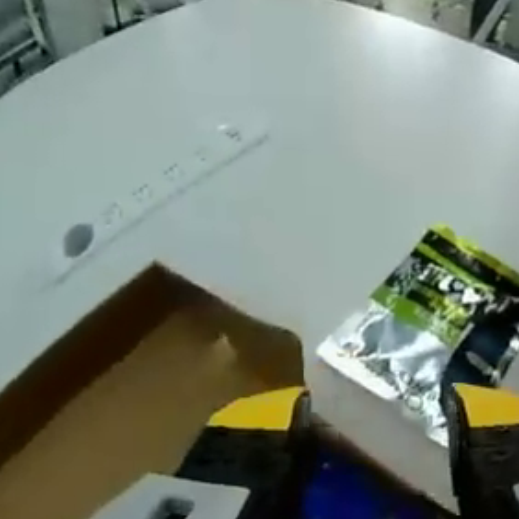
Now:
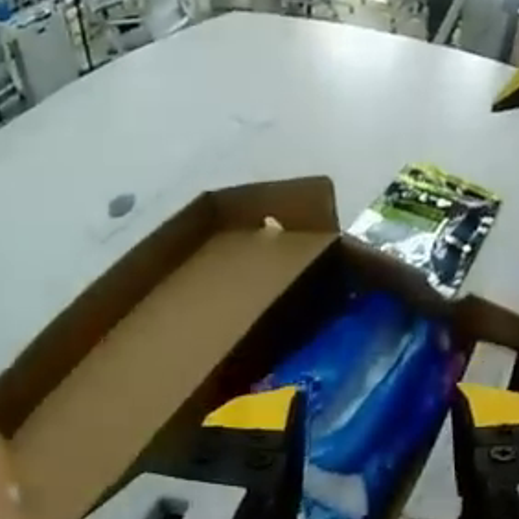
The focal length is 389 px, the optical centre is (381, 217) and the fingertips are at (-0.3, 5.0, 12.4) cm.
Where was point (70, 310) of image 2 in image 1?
[18, 382]
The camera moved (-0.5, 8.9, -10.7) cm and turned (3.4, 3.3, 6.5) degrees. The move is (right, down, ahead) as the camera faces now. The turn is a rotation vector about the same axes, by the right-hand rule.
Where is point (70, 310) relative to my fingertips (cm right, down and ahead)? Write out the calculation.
Match in image 1: (18, 382)
Lens distortion: too large to triangulate
Estimated depth ≈ 22.3 cm
Right of the camera ≈ -24.0 cm
Down from the camera ≈ 7.2 cm
From the fingertips = (right, down, depth) − fingertips = (-24.0, 7.2, 22.3) − (-0.3, 5.0, 12.4) = (-23.7, 2.2, 9.9) cm
Would closing now pinch that exact spot? no
